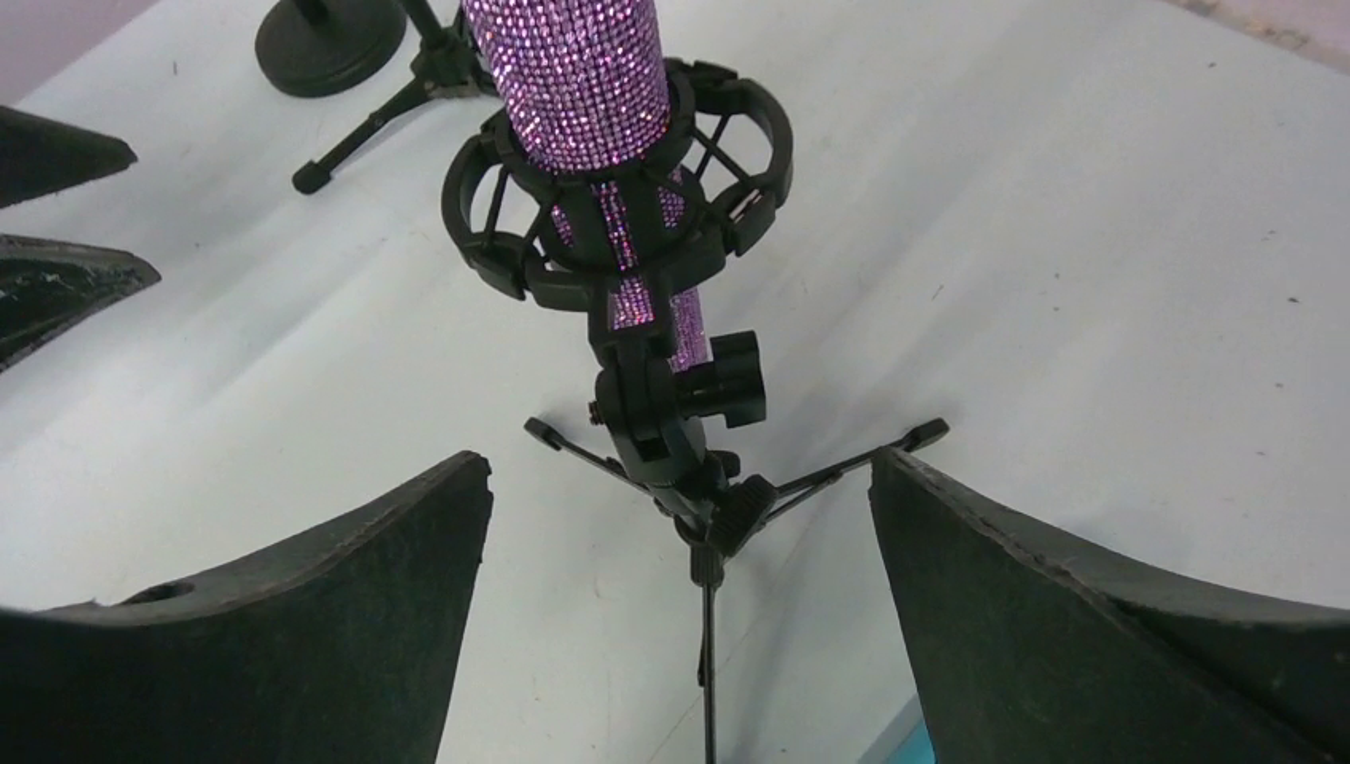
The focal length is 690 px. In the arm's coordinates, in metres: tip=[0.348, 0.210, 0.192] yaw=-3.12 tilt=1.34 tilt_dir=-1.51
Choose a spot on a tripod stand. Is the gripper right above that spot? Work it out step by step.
Tripod stand: at (452, 75)
Spot straight below the gripper: (683, 474)
Gap right in the image ≈ -0.163 m
Gap up in the image ≈ 0.304 m
Image right, in the arm's axes = (cos(yaw), sin(yaw)) = (cos(-3.12), sin(-3.12)) = (-1.000, -0.022)
Image up, in the arm's axes = (-sin(yaw), cos(yaw)) = (0.022, -1.000)
Move = gap right * image right + gap up * image up = -0.163 * (-1.000, -0.022) + 0.304 * (0.022, -1.000) = (0.170, -0.300) m
Target = tip + move = (0.348, 0.210) + (0.170, -0.300) = (0.518, -0.090) m
Length of the move = sqrt(0.170^2 + (-0.300)^2) = 0.345 m
Lined up (within 0.02 m)? 0.345 >= 0.02, so no
